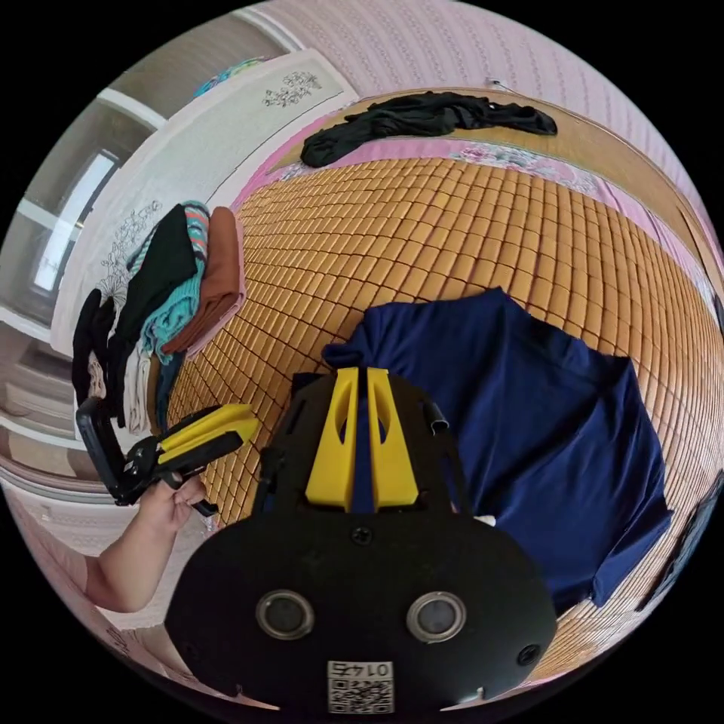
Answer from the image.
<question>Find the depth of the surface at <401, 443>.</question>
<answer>Approx. 7.4 centimeters.</answer>
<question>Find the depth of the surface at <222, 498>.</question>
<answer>Approx. 28.4 centimeters.</answer>
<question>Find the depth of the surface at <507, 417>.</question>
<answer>Approx. 16.1 centimeters.</answer>
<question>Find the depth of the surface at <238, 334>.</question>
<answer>Approx. 34.3 centimeters.</answer>
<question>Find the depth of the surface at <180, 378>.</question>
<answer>Approx. 43.7 centimeters.</answer>
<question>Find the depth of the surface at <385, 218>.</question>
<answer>Approx. 26.3 centimeters.</answer>
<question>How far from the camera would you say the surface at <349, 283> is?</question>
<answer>Approx. 25.8 centimeters.</answer>
